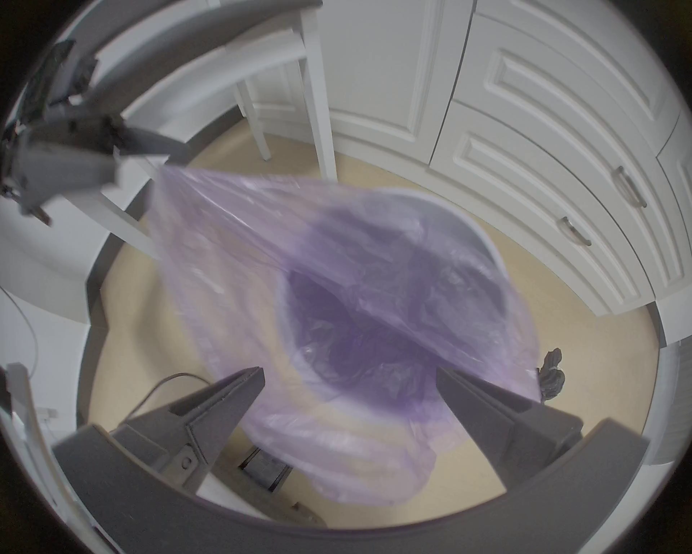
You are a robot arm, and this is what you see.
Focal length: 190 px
Question: I'd like the distance from the camera to point (x=454, y=132).
Options: 55.3 centimetres | 30.3 centimetres
Answer: 30.3 centimetres

Question: Estimate the real-world distance between point (x=444, y=119) and point (x=327, y=170).
Options: 17.7 centimetres | 27.7 centimetres
Answer: 27.7 centimetres

Question: Distance of point (x=220, y=153) from the lens?
Options: 92.5 centimetres | 64.2 centimetres
Answer: 64.2 centimetres

Question: whats closer to the camera point (x=327, y=170) or point (x=408, y=405)
Options: point (x=327, y=170) | point (x=408, y=405)
Answer: point (x=408, y=405)

Question: the depth at point (x=298, y=394)?
Options: 71.2 centimetres | 33.9 centimetres
Answer: 33.9 centimetres

Question: How far is point (x=298, y=394) located from point (x=267, y=409)?
Options: 3.6 centimetres | 7.6 centimetres
Answer: 7.6 centimetres

